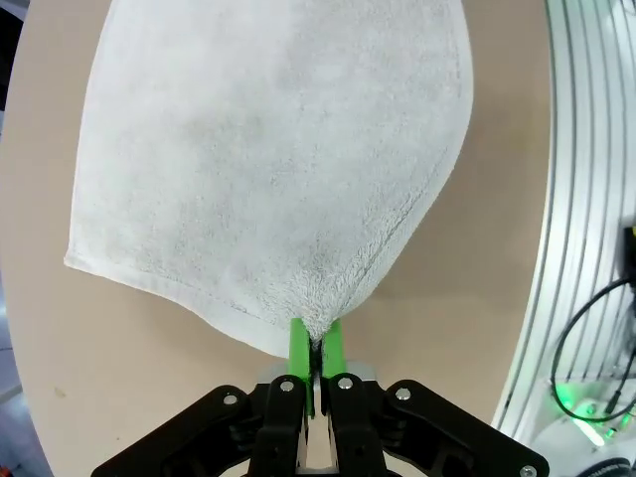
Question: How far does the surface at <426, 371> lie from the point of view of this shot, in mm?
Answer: 280

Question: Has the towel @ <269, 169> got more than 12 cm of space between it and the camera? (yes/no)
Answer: Yes.

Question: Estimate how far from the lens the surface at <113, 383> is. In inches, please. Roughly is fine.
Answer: 13

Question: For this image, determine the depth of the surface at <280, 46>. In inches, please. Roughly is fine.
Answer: 9

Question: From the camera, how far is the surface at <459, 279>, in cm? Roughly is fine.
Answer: 26

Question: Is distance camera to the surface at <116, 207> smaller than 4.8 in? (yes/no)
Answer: No.

